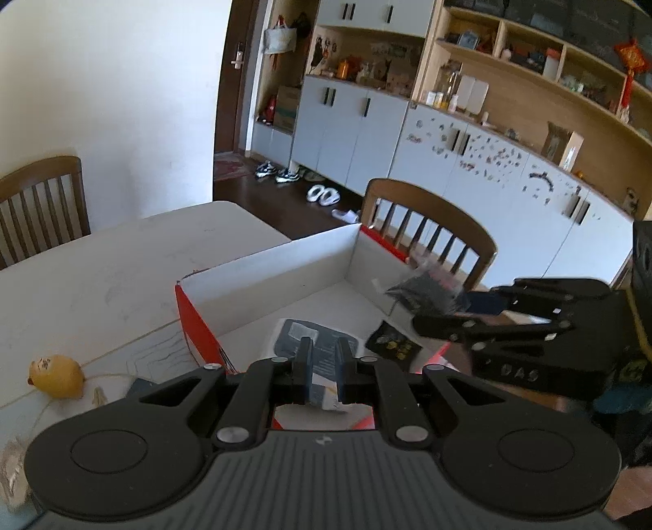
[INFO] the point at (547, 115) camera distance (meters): 1.3
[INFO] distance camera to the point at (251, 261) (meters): 0.3
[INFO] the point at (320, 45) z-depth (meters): 2.0
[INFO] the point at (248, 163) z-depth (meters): 2.8
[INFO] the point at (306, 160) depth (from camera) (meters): 2.5
